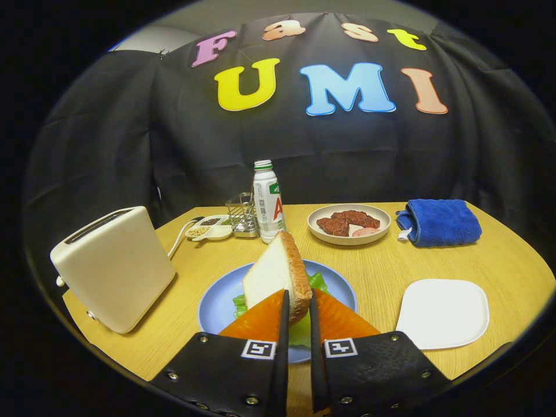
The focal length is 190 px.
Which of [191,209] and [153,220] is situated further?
[153,220]

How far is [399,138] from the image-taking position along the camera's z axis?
565 millimetres

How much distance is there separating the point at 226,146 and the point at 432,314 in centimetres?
88.5

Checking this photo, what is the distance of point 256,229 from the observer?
47.8 centimetres

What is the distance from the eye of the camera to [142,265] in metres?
0.231

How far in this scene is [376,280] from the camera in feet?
0.809

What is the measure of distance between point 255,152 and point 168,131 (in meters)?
0.518

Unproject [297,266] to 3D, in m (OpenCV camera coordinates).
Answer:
(0.015, 0.051, 0.140)

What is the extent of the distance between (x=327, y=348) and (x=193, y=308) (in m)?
0.260

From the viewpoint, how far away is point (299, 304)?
4.41 inches

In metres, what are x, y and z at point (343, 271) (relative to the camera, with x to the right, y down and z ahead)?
(0.109, 0.122, 0.291)

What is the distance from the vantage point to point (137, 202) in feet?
2.670

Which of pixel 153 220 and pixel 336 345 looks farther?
pixel 153 220

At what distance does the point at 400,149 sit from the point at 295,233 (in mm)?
543

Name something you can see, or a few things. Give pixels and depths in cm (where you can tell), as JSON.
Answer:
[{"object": "small condiment dish", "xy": [209, 227], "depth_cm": 53.0}, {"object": "blue plate", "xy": [218, 307], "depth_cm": 22.4}, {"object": "white bottle", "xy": [268, 200], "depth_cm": 40.2}, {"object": "cream toaster", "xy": [113, 266]}, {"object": "folded blue towel", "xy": [437, 222], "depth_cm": 28.5}, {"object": "wire holder", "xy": [242, 215]}]

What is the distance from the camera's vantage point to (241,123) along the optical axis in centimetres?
72.7

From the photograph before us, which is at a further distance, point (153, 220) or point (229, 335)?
point (153, 220)

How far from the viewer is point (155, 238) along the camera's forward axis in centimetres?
27.9
